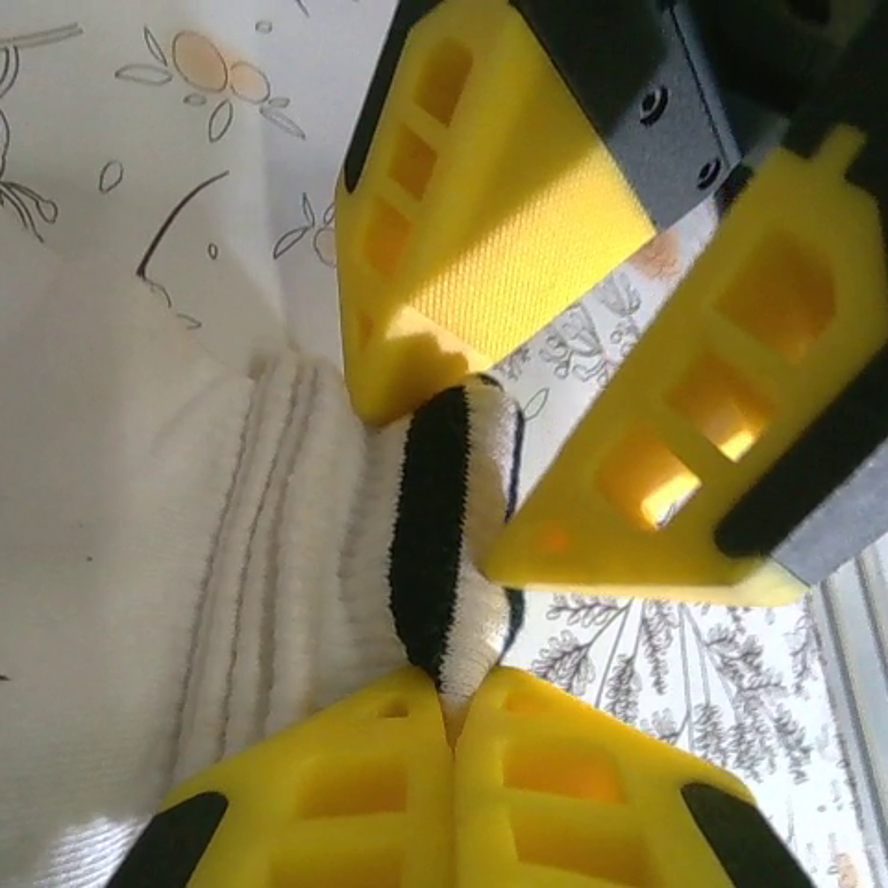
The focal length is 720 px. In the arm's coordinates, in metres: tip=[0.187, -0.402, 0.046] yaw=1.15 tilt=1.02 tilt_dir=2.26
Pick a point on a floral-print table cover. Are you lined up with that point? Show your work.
Floral-print table cover: at (163, 137)
Going straight down, the gripper lands at: (345, 720)
Offset right in the image ≈ -0.044 m
Offset up in the image ≈ 0.095 m
Image right, in the arm's axes = (cos(yaw), sin(yaw)) = (cos(1.15), sin(1.15)) = (0.408, 0.913)
Image up, in the arm's axes = (-sin(yaw), cos(yaw)) = (-0.913, 0.408)
Move = offset right × image right + offset up × image up = -0.044 × (0.408, 0.913) + 0.095 × (-0.913, 0.408) = (-0.105, -0.001) m
New position = tip + move = (0.187, -0.402) + (-0.105, -0.001) = (0.082, -0.403) m
Length of the move = √((-0.105)² + (-0.001)²) = 0.105 m
Lined up (within 0.02 m)? 0.105 ≥ 0.02, so no
